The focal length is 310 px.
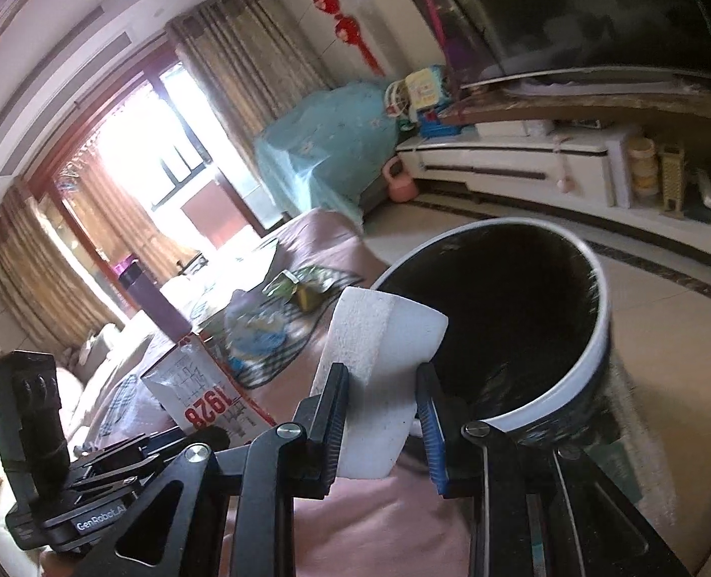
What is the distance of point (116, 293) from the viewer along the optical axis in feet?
7.20

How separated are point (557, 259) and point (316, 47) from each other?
2722mm

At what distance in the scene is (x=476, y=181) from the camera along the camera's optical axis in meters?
1.21

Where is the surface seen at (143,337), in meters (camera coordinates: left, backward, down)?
(1.195, -1.437, 0.268)

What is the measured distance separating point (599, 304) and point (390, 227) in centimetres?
149.6

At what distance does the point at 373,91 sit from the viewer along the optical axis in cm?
155.2

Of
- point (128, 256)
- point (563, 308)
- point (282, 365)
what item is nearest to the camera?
point (563, 308)

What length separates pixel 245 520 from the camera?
47mm

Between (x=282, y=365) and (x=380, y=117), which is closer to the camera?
(x=282, y=365)

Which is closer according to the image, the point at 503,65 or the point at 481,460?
the point at 481,460

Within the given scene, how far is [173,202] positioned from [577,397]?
4240mm

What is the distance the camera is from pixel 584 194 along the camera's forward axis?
744mm

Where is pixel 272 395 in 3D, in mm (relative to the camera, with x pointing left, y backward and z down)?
(88, -301, 110)

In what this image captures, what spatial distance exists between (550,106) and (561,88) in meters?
0.09

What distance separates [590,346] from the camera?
0.13 meters

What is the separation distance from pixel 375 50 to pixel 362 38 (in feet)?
0.42

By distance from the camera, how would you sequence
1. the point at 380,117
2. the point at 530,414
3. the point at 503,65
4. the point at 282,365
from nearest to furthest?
the point at 530,414, the point at 282,365, the point at 503,65, the point at 380,117

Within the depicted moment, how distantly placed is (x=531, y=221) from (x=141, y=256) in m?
4.22

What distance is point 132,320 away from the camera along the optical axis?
2060 millimetres

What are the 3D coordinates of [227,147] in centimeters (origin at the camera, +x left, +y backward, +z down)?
(108.7, -224.4, -116.8)

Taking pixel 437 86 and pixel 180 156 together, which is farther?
pixel 180 156

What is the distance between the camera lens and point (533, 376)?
0.26 metres

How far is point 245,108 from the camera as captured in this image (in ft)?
6.89
